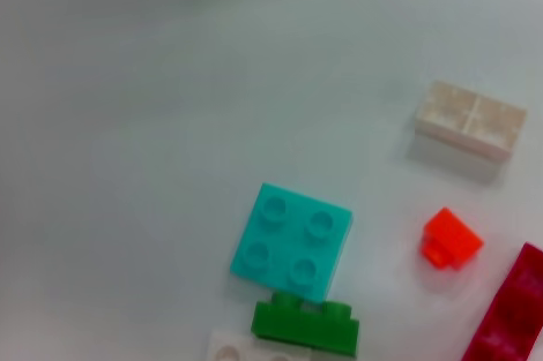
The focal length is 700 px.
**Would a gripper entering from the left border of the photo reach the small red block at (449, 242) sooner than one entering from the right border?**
no

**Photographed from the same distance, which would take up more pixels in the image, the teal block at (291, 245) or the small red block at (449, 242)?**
the teal block

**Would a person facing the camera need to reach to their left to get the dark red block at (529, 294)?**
yes

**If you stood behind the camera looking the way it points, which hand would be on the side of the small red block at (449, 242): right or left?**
right

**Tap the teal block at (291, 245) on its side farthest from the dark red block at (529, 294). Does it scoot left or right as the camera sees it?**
right

